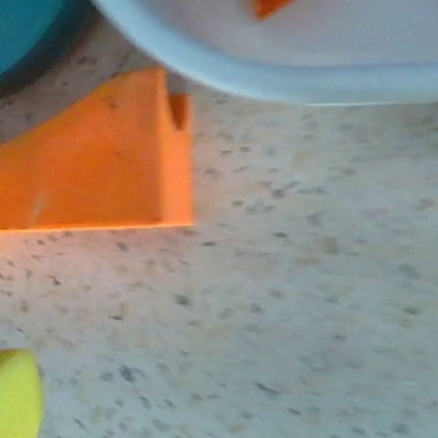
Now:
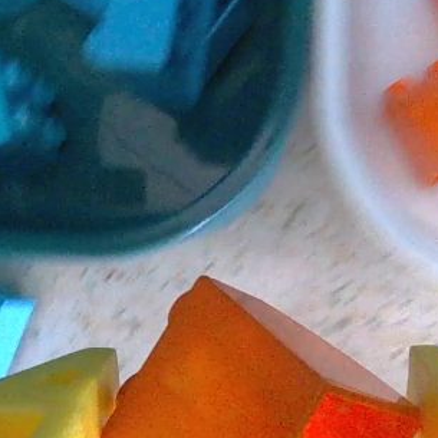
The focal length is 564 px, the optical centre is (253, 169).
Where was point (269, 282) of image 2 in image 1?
hidden
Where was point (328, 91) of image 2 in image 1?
out of view
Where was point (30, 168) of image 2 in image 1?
out of view
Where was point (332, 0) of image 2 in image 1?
out of view
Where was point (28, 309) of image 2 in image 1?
out of view
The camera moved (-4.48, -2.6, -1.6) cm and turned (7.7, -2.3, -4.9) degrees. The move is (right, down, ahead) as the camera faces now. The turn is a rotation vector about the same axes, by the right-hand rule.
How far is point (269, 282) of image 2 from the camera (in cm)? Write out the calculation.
Match in image 1: hidden, so can't triangulate
Depth by eye ≈ 18.4 cm
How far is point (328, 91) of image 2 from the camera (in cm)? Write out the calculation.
Match in image 1: out of view, so can't triangulate
Depth by eye ≈ 12.7 cm
